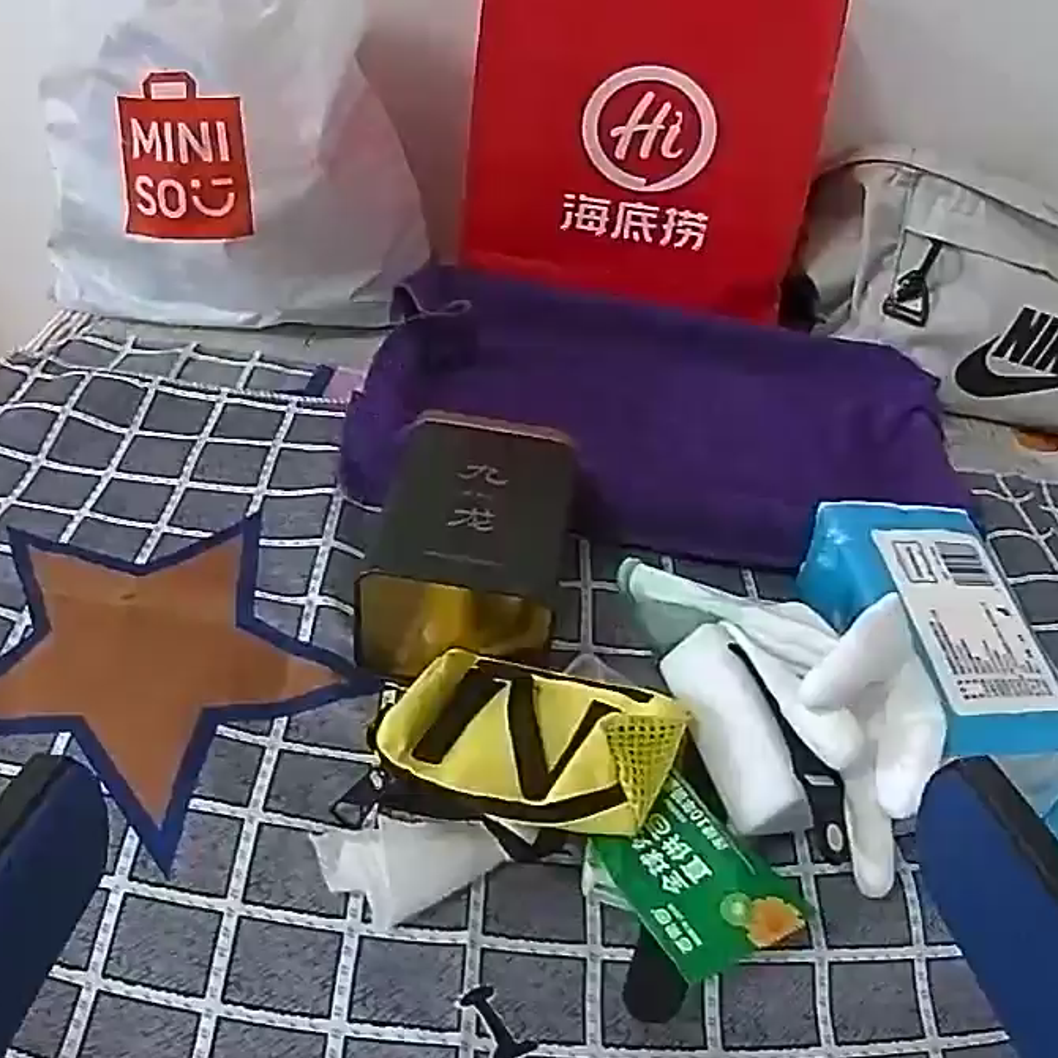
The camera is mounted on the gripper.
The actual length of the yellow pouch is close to 0.105 m.
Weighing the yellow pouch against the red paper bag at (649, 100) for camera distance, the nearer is the yellow pouch.
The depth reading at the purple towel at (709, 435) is 0.588 m.
